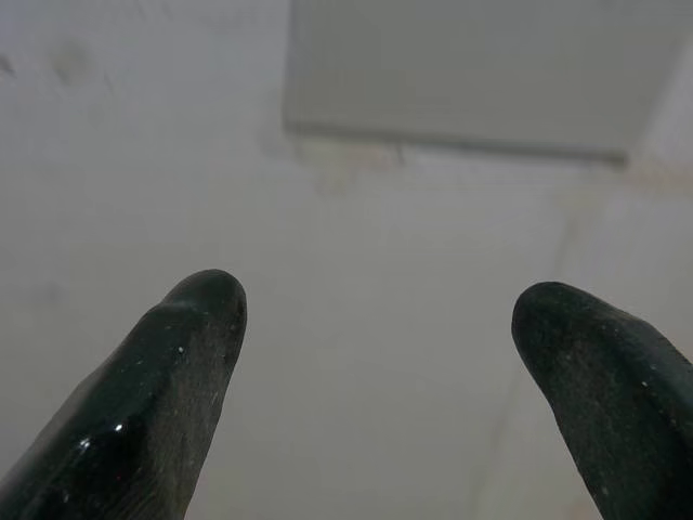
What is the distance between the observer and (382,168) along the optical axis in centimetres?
33.2

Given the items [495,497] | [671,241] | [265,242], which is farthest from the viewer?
[495,497]

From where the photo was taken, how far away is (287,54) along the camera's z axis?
0.282 m

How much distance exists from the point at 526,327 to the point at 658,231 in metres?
0.408

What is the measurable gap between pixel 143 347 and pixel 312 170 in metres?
0.267

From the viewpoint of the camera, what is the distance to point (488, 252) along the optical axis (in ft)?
1.272

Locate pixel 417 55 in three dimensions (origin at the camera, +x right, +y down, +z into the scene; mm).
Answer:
(43, -136, 297)

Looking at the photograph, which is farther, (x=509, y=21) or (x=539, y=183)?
(x=539, y=183)

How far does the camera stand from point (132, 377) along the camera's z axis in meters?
0.061

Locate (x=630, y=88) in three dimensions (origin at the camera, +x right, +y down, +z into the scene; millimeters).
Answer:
(213, -130, 339)

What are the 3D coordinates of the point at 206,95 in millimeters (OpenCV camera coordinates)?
(-95, -105, 285)

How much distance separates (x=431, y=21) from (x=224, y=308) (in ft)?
0.889

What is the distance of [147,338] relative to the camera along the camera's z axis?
6.8 centimetres

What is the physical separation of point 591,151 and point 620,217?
0.261ft

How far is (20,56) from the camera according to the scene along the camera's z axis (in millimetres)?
257

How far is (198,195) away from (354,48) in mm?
147

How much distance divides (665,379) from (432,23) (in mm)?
284

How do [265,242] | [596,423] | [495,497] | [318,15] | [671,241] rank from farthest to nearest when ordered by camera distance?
[495,497], [671,241], [265,242], [318,15], [596,423]

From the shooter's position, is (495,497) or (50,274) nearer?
(50,274)

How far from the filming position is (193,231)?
0.326 meters

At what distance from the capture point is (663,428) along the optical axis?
0.194 feet

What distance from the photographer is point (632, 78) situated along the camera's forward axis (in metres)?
0.335

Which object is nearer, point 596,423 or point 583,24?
point 596,423
